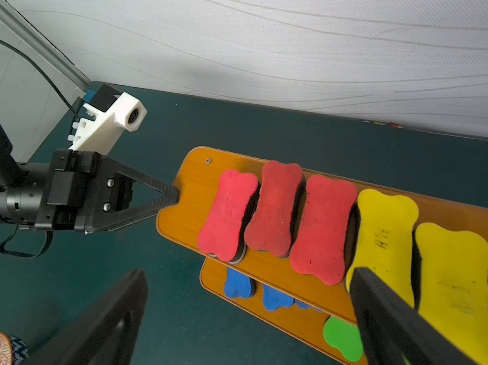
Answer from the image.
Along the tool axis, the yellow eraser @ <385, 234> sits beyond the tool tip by 56 millimetres.
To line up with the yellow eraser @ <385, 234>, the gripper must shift right.
